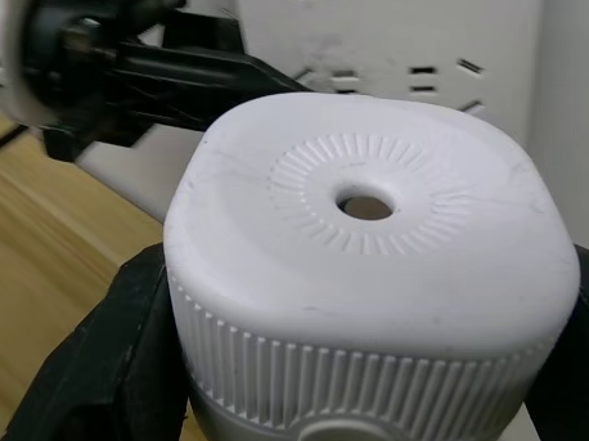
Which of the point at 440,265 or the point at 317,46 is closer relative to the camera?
the point at 440,265

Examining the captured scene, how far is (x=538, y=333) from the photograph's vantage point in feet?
0.202

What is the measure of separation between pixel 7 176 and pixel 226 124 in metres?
0.487

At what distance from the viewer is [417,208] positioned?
2.93 inches

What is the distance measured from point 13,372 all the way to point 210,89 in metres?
0.303

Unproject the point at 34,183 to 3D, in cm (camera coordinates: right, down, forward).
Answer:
(-25.1, -3.6, 48.3)

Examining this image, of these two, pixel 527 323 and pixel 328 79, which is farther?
pixel 328 79

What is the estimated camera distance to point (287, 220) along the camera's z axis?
7.0 cm

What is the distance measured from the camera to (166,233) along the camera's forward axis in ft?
0.231

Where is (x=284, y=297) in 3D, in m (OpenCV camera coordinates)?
(-0.001, 0.009, 0.060)

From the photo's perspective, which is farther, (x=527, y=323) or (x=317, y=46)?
(x=317, y=46)

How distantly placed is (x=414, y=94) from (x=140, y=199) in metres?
0.356

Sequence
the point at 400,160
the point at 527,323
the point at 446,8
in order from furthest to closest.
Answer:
the point at 446,8 > the point at 400,160 > the point at 527,323

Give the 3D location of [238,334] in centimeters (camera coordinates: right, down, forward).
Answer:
(-0.7, 1.4, 6.1)

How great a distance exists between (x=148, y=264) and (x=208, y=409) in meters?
0.025

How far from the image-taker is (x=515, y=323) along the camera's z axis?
6.0cm

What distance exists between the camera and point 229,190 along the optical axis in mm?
72

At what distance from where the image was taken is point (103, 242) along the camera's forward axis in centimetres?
43.3

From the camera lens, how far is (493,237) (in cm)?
7.0

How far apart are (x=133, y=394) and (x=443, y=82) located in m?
0.123

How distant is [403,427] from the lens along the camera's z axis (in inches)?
2.57

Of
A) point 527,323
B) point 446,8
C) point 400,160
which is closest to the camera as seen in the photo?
point 527,323

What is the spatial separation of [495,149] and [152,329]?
0.062 meters
